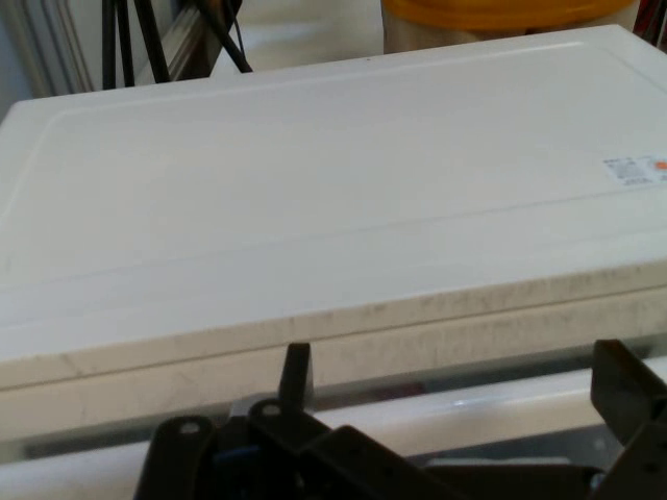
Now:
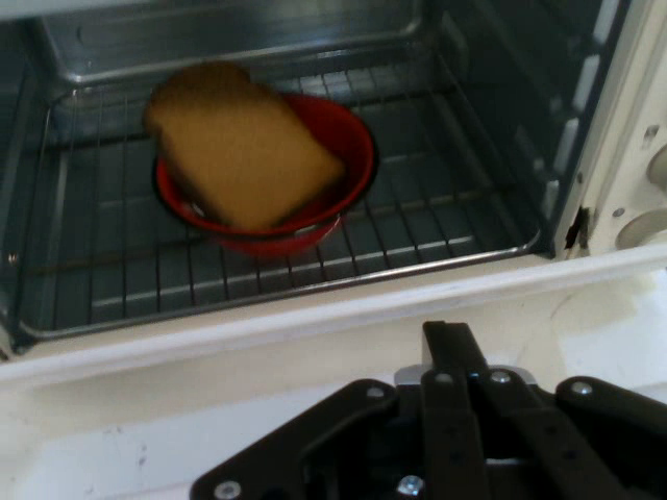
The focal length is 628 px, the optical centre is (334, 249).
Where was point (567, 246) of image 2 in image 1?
out of view
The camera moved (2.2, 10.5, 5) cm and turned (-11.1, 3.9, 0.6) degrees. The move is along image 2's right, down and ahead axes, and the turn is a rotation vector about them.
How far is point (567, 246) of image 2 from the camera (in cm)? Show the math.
Same point in image 1: out of view, so can't triangulate
Depth ≈ 40.1 cm
